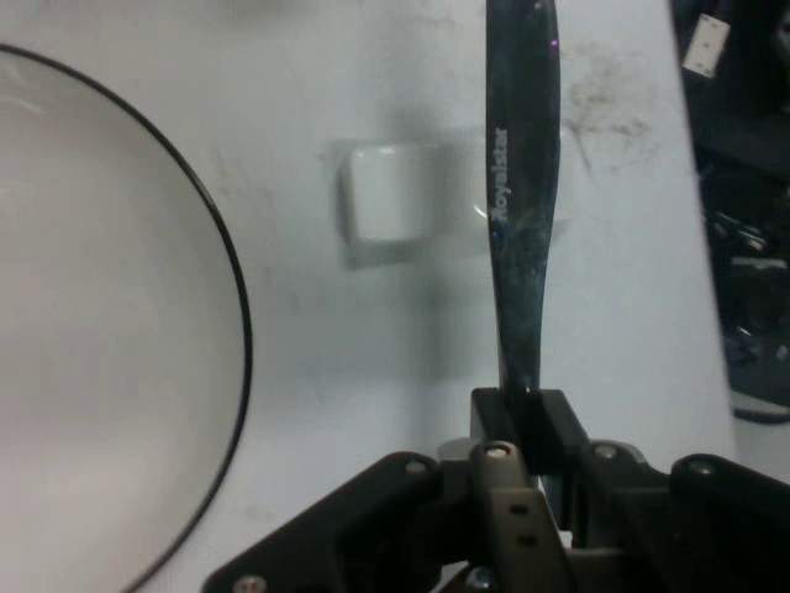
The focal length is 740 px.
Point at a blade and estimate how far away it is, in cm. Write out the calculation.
Position in the image: (522, 77)
Edge pixels: (488, 195), (554, 195)
Apparent span = 554 - 488 = 66 px
Physical span: about 1.5 cm
Depth = focal length * physical span / apparent span = 740 * 1.5 / 66 = 16.8 cm
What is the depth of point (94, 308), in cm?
23.7
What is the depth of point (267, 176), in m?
0.244
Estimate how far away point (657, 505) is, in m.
0.114
